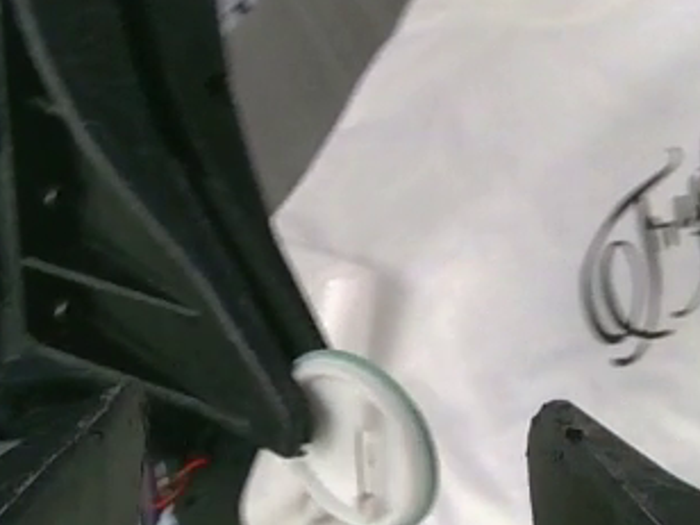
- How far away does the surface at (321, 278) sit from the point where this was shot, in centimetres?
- It's 50.2 cm away.
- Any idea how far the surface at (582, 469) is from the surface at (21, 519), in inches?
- ~2.4 in
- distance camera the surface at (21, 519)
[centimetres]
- I'd say 9.2 cm.
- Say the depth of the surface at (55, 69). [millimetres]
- Looks like 202 mm.
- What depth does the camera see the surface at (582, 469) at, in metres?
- Estimated at 0.111 m.
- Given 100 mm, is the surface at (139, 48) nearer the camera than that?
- no
